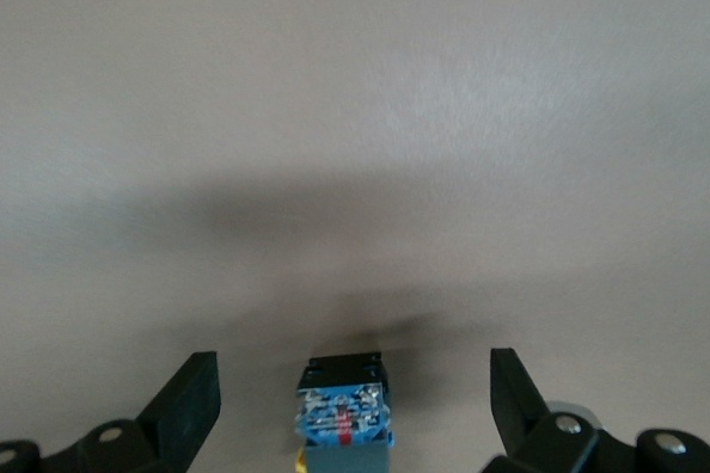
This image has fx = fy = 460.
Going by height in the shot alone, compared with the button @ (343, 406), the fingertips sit higher.
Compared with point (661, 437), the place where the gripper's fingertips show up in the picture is higher.
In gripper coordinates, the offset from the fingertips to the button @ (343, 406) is 5 mm to the left, 25 mm down and 9 mm forward.
